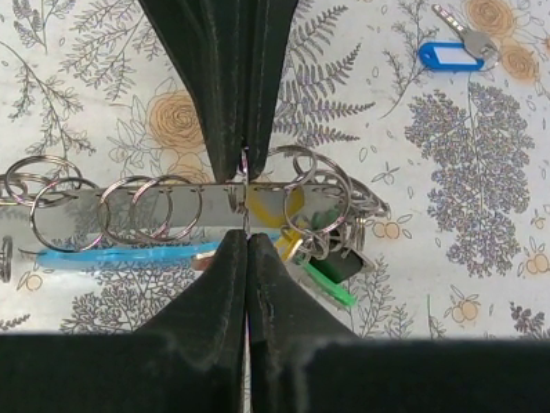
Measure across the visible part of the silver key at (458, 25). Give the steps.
Actual size ≈ 5.1 cm
Edge pixels: (438, 5), (491, 57)
Size in the image = sqrt((491 - 438)^2 + (57 - 5)^2) = 74 px
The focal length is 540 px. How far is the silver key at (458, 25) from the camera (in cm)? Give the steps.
Depth = focal length * actual size / size in the image = 540 * 5.1 / 74 = 37.2 cm
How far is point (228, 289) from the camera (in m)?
0.101
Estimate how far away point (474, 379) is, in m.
0.033
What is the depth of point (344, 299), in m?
0.284
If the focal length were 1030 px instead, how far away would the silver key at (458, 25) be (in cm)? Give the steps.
Depth = focal length * actual size / size in the image = 1030 * 5.1 / 74 = 71.0 cm
